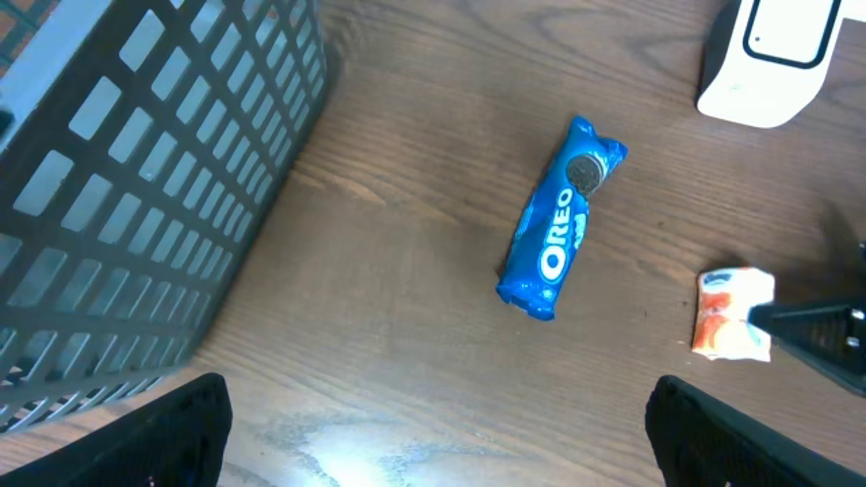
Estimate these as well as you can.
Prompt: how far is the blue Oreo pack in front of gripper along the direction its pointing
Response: 28.2cm

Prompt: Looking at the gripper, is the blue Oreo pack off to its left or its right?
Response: right

